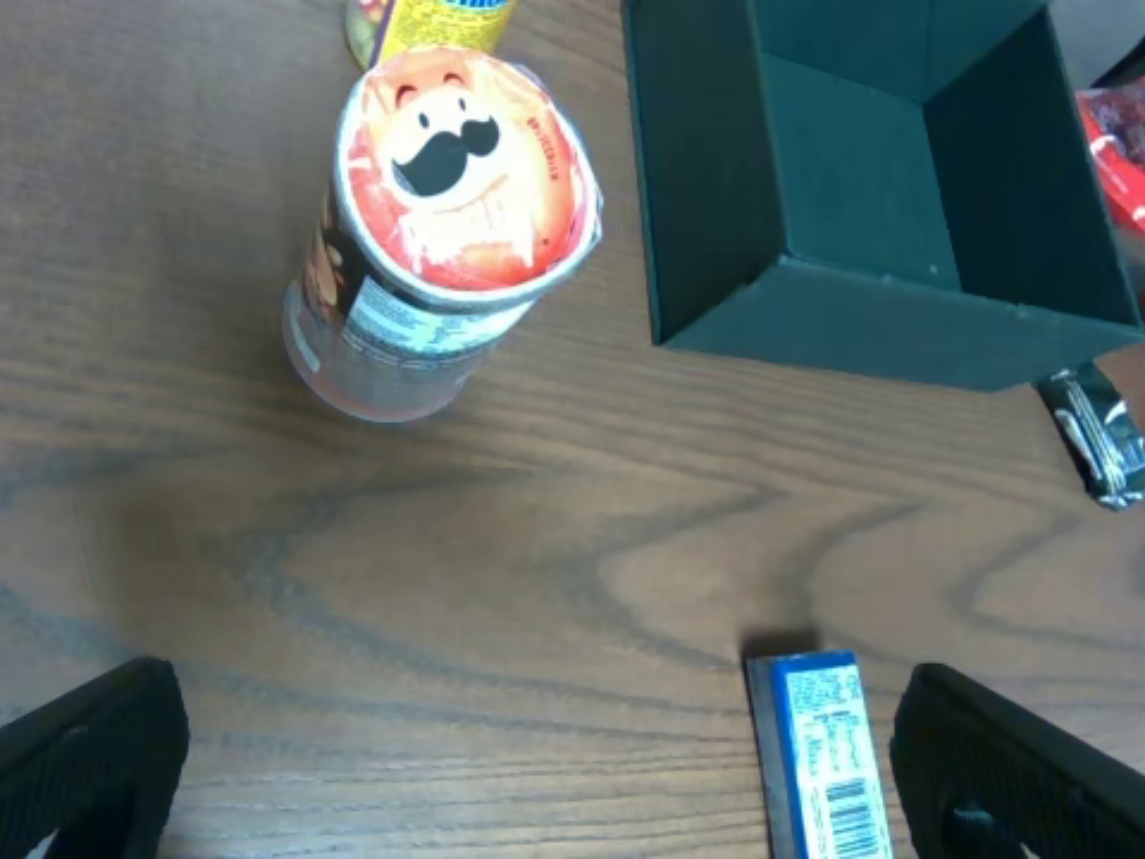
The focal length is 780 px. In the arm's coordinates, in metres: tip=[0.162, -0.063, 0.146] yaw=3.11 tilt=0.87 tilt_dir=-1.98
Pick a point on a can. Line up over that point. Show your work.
Can: at (461, 213)
Spot straight below the gripper: (315, 699)
Gap right in the image ≈ 0.011 m
Gap up in the image ≈ 0.117 m
Image right, in the arm's axes = (cos(yaw), sin(yaw)) = (cos(3.11), sin(3.11)) = (-1.000, 0.032)
Image up, in the arm's axes = (-sin(yaw), cos(yaw)) = (-0.032, -1.000)
Move = gap right × image right + gap up × image up = 0.011 × (-1.000, 0.032) + 0.117 × (-0.032, -1.000) = (-0.015, -0.117) m
Goal = tip + move = (0.162, -0.063) + (-0.015, -0.117) = (0.147, -0.180) m
Length of the move = √((-0.015)² + (-0.117)²) = 0.118 m
Lined up before the move (within 0.02 m)? 0.118 ≥ 0.02, so no
